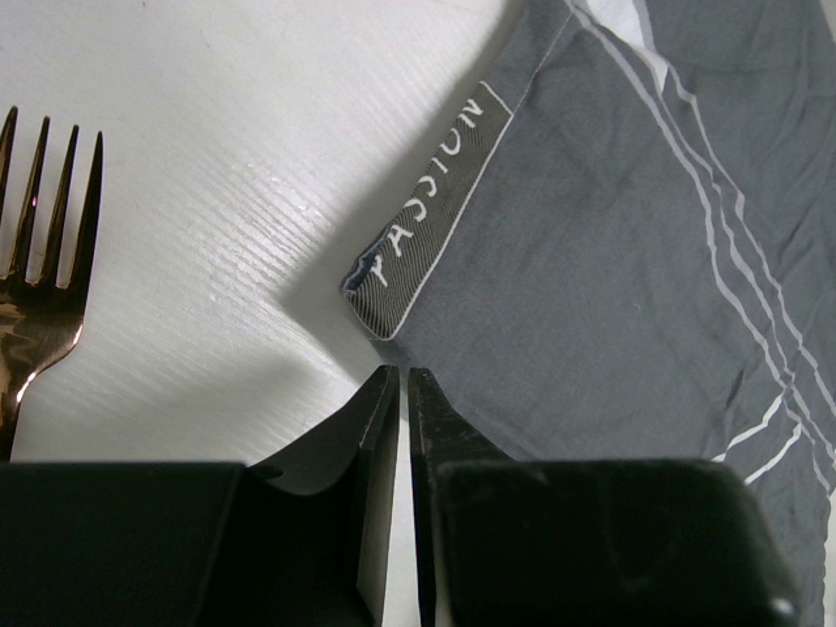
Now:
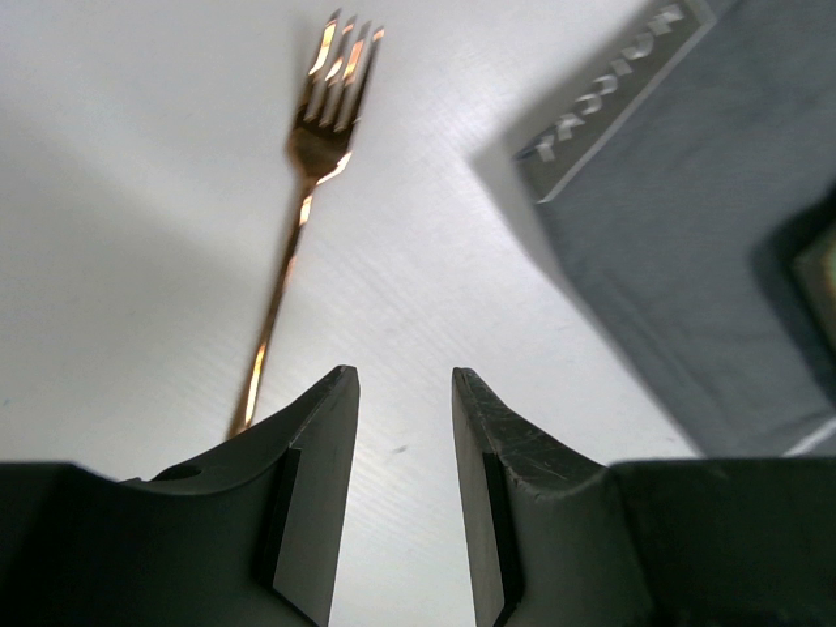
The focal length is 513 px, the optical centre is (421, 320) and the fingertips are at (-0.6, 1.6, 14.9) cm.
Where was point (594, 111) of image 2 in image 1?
[425, 218]
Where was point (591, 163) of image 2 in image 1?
[434, 279]
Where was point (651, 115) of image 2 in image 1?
[484, 215]
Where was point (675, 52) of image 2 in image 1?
[493, 146]
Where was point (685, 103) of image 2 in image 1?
[512, 198]
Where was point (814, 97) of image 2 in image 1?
[626, 177]
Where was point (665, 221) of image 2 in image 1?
[523, 326]
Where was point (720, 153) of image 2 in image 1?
[558, 244]
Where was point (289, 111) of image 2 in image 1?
out of view
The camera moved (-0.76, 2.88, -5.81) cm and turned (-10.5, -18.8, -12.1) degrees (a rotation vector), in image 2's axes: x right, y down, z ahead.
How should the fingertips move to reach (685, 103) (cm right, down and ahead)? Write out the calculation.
In image 1: (512, 198)
Lens distortion: small
Corrected for the turn = (512, 198) rotated by (10.5, 18.8, 12.1) degrees = (758, 115)
Parallax in x = 758 - 685 = 73 px
Pixels from centre = 758 - 421 = 337 px
Depth = (focal length * move right - pixels from centre * move ahead) / parallax = (513 * (-0.76) - 337 * (-5.81)) / 73 = (-389.88 - (-1957.97)) / 73 = 1568.09 / 73 = 21.5 cm
Right of the camera: about 11.2 cm
Down from the camera: about -9.2 cm
Offset = (right, down, depth) - fingertips = (11.2, -9.2, 21.5) - (-0.6, 1.6, 14.9) = (11.8, -10.8, 6.6) cm
Between the fingers? no
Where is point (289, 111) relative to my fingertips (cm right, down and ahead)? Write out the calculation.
In image 1: out of view, so can't triangulate
Estimated depth: about 19.4 cm
Right of the camera = (x - centre x) * depth / focal length = (289 - 421) * 19.4 / 513 = -5.0 cm
Down from the camera = (y - centre y) * depth / focal length = (111 - 320) * 19.4 / 513 = -7.9 cm
Offset = (right, down, depth) - fingertips = (-5.0, -7.9, 19.4) - (-0.6, 1.6, 14.9) = (-4.4, -9.5, 4.5) cm
Between the fingers? no
